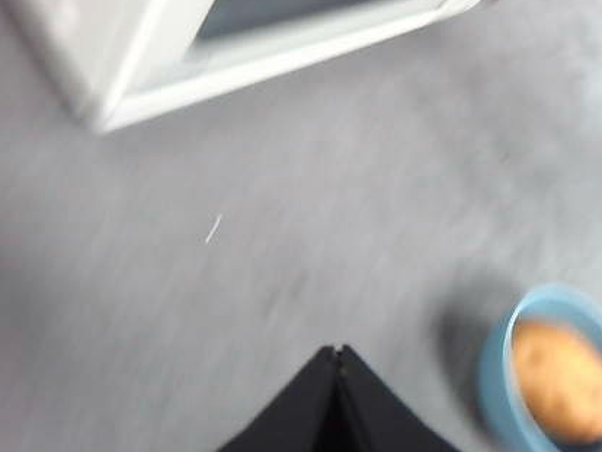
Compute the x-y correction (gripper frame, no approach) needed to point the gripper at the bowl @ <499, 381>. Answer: Right by 9.8 centimetres, down by 15.2 centimetres.
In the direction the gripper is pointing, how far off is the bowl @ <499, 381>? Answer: 23.9 centimetres.
